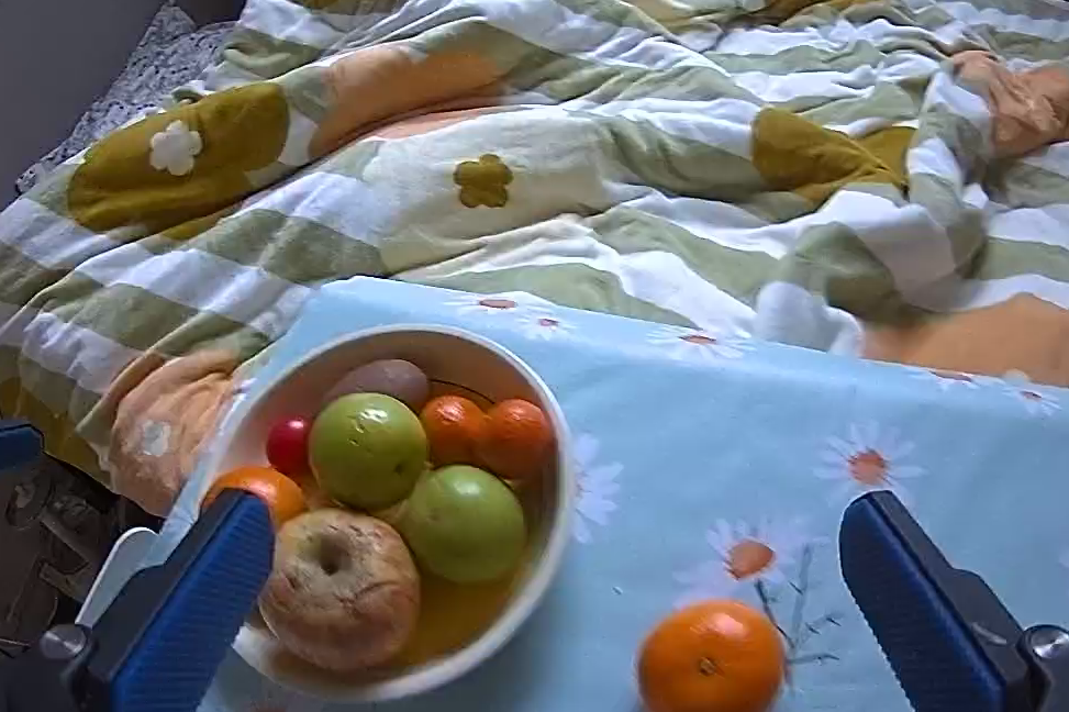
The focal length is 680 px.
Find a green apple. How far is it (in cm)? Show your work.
Position in the image: (369, 443)
Opposite edges: (368, 392), (368, 510)
Apparent span = 510 − 392 = 118 px
True span ≈ 5.2 cm
Distance = focal length × true span / apparent span = 680 × 5.2 / 118 = 30.0 cm
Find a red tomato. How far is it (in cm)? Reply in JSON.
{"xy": [289, 458], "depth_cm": 33.1}
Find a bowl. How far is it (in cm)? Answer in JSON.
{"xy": [467, 622], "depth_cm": 28.0}
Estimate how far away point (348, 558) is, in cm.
25.3
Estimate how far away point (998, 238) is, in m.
0.608
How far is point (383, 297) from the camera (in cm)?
45.0
